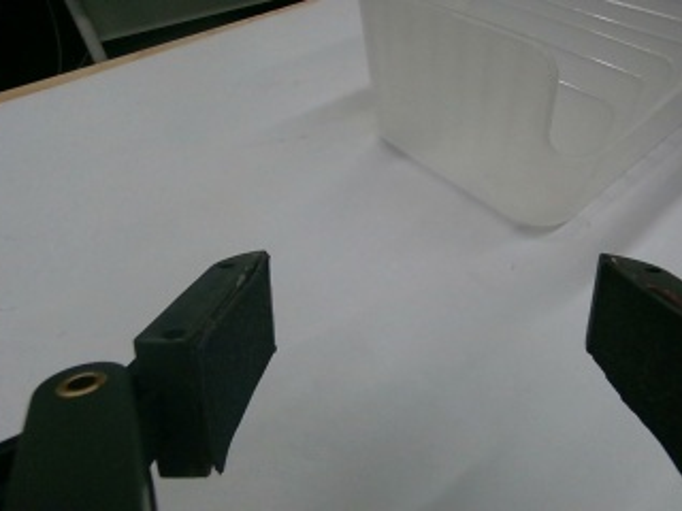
Question: How much distance separates the camera from the bare paper at (x=126, y=182)? Tell me briefly.
Answer: 27.7 cm, roughly.

Question: Quick one: the spot at (x=518, y=124) or the spot at (x=386, y=73), which is farther out from the camera? Tell me briefly.
Answer: It would be the spot at (x=386, y=73).

Question: Now determine: the spot at (x=623, y=358) or the spot at (x=572, y=122), which is farther from the camera? Tell me briefly.
Answer: The more distant is the spot at (x=572, y=122).

